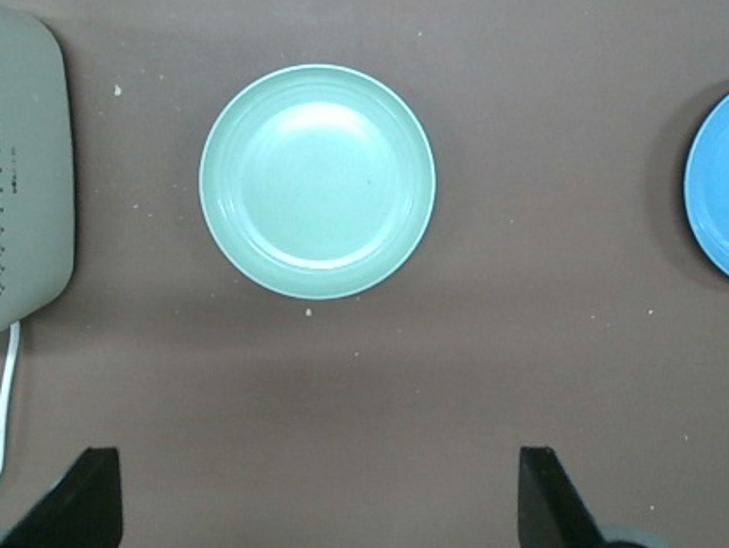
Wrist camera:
Estimate the distance between the fingertips and the toaster seen at (13, 201). Answer in centimeters.
Answer:
38.4 cm.
Given the wrist camera frame, should the end effector be moved up or down to point directly at the pale green plate seen at (320, 182)?
Answer:
Up.
Estimate depth: the pale green plate seen at (320, 182). Answer in centimeters.
Answer:
58.8 cm.
The pale green plate seen at (320, 182), relative to the gripper: left side or right side?
Answer:
Left.
